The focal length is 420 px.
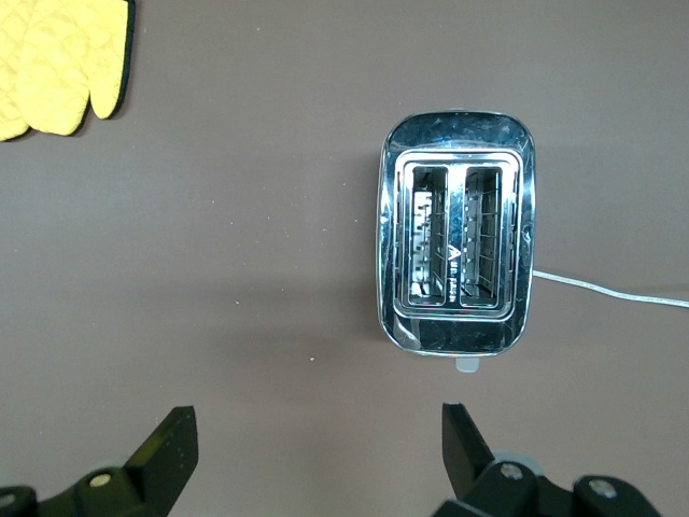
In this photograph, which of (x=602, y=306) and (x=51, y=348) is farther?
(x=51, y=348)

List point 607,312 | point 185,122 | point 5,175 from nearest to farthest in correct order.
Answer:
point 607,312, point 185,122, point 5,175

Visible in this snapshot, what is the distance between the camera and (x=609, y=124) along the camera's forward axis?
0.554 m

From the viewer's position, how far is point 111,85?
619 millimetres

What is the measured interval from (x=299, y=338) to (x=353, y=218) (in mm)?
199

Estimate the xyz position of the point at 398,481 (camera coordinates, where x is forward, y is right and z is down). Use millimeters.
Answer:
(634, 79, 340)

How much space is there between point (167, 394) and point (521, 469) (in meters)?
0.673

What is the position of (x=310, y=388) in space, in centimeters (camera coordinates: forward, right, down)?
(63.7, -5.6, 19.6)

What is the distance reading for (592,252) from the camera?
0.571 metres

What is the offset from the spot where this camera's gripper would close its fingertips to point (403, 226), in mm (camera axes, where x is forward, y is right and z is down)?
(258, 67, -94)

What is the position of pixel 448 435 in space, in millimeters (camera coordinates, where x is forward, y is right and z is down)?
(143, 35, 61)

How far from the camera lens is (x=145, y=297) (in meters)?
0.654

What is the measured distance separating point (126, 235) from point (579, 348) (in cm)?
69.7

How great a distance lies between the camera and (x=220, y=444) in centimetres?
66.3

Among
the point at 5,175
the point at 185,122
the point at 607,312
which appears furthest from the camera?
the point at 5,175

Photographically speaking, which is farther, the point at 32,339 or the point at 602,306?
the point at 32,339

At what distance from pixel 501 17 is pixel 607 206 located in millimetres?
293

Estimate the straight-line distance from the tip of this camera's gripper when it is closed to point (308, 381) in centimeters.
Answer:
49.1

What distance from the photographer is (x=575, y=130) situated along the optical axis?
0.560 meters

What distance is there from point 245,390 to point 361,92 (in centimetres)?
48.0

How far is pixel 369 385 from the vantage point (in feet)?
2.051

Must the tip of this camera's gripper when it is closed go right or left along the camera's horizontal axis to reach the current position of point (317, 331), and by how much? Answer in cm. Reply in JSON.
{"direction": "left", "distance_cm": 3.4}

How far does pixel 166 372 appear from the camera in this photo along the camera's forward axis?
662 mm

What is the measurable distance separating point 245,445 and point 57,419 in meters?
0.329

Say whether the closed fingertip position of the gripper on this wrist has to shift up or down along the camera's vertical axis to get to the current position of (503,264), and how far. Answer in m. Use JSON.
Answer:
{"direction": "up", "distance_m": 0.056}

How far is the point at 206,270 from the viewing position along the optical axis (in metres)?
0.638
